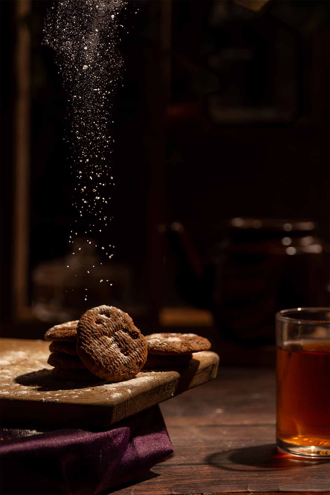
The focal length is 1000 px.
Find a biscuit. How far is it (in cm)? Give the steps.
Position in the image: (110, 344)
Edge pixels: (87, 311), (133, 376)
Apparent size = √((133 - 87)² + (376 - 311)²) = 80 px
Actual size ≈ 6.8 cm
Distance from the camera = focal length × actual size / apparent size = 1000 × 6.8 / 80 = 85.0 cm
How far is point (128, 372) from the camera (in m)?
0.858
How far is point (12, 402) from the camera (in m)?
0.814
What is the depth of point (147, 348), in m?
0.891
